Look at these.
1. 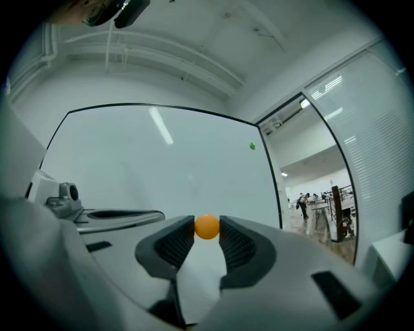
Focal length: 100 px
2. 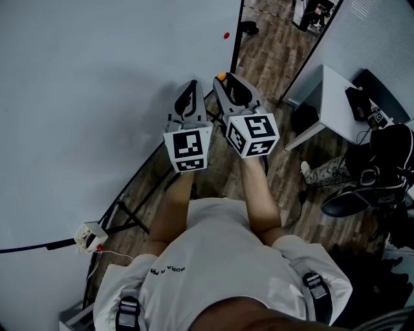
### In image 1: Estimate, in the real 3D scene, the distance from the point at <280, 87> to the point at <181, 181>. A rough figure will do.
Roughly 163 cm.

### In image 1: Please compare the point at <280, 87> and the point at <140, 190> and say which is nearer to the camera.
The point at <140, 190>, it seems.

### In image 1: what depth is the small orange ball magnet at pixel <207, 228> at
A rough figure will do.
It's 10 cm away.

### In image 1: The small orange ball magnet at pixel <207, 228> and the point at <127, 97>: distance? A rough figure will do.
Straight line: 149 cm.

